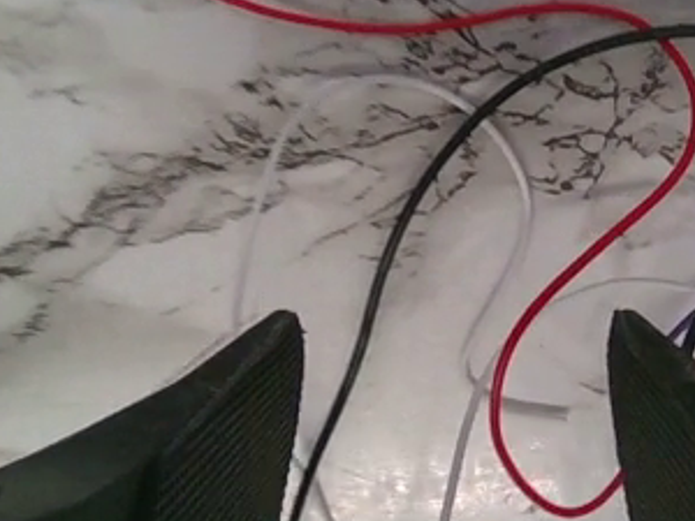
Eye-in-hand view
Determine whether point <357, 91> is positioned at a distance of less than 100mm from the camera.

nope

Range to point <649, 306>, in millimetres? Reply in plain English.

Approximately 197mm.

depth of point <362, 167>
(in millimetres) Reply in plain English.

I'd say 198mm.

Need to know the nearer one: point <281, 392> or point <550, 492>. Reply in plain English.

It's point <281, 392>.

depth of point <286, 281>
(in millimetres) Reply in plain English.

209mm or so.

